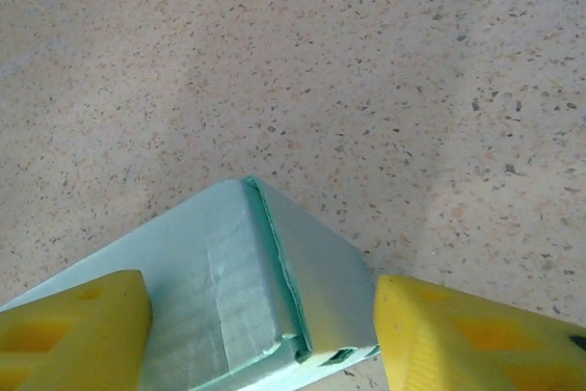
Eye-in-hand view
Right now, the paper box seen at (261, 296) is 0.4 inches from the gripper tips.
